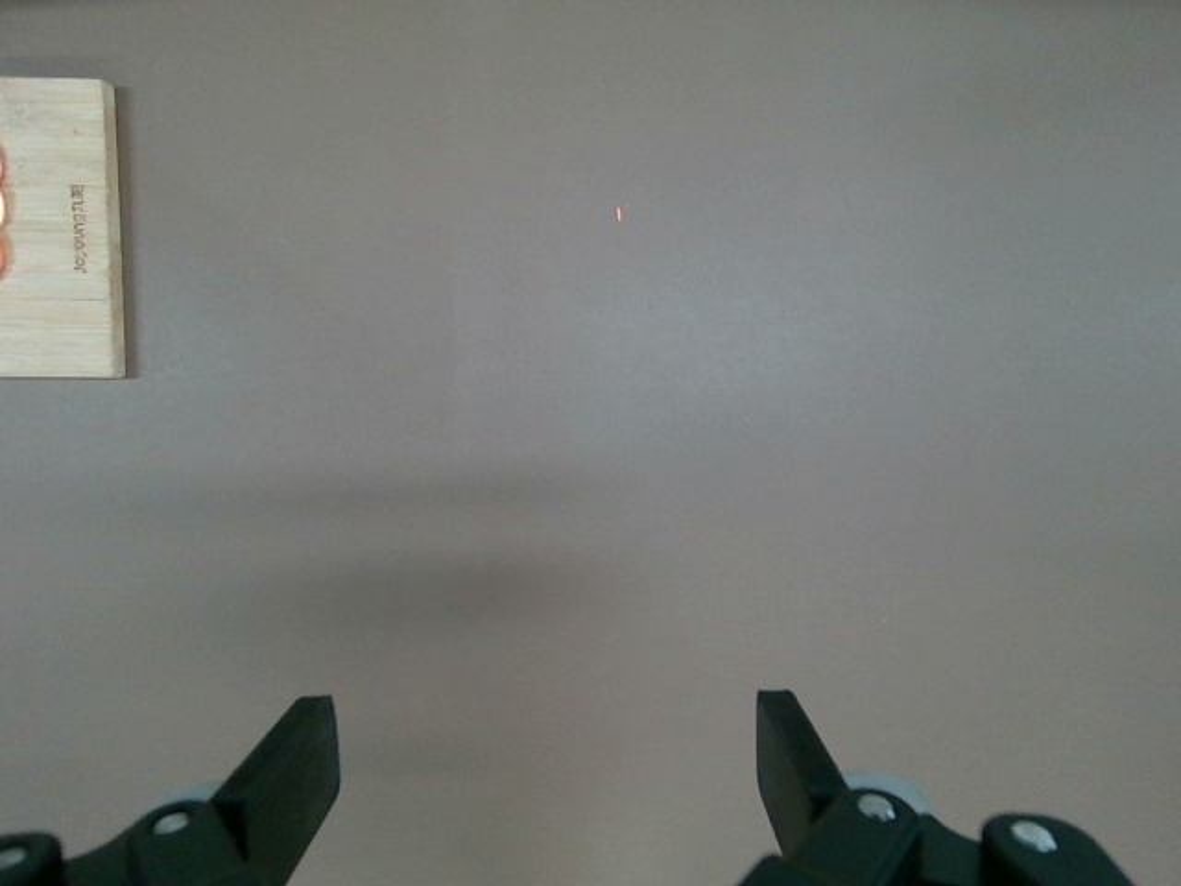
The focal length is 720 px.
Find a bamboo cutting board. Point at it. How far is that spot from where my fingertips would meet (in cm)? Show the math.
Where the fingertips would meet: pixel (548, 706), depth: about 16.4 cm
Bamboo cutting board: pixel (59, 174), depth: about 57.8 cm
Ahead = object depth - fingertip depth = 57.8 - 16.4 = 41.4 cm
Right of the fingertips: about -42.6 cm
Down from the fingertips: about -28.2 cm
Total distance = sqrt(ahead^2 + right^2 + down^2) = sqrt(41.4^2 + (-42.6)^2 + (-28.2)^2) = 65.8 cm
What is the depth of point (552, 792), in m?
0.627
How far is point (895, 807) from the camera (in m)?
0.103
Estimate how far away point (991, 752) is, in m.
0.623
